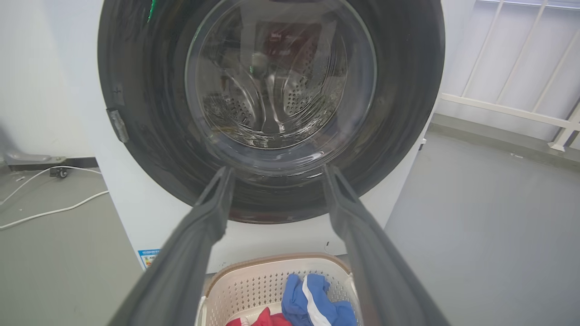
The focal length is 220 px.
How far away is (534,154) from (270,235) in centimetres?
176.3

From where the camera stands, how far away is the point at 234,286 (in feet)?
1.514

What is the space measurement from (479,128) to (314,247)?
164.3 cm

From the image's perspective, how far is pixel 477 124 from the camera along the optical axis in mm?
1561

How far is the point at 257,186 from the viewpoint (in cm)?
41.5

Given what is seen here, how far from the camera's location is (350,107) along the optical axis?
41.6 centimetres

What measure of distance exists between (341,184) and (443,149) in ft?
5.004

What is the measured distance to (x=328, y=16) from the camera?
1.057ft

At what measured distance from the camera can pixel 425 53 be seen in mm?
321

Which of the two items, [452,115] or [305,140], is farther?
[452,115]

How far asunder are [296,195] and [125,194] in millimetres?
309

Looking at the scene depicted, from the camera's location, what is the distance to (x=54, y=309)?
0.477 m

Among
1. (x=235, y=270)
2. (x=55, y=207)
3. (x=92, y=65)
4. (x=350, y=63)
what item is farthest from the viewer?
(x=55, y=207)

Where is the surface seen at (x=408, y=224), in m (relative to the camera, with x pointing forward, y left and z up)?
(0.793, -0.438, -0.246)

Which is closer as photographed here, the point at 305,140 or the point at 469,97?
the point at 305,140

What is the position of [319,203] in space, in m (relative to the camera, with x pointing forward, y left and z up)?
(0.433, -0.062, -0.091)

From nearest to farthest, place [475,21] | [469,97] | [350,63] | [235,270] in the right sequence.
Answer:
[350,63], [235,270], [475,21], [469,97]

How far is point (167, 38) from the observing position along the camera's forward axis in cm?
27.9

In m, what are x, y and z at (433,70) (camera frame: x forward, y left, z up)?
(0.335, -0.225, 0.133)

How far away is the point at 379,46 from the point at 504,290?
30.13 inches

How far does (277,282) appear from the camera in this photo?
49.8cm

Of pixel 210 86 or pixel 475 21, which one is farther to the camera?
pixel 475 21

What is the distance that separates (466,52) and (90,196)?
2213 millimetres
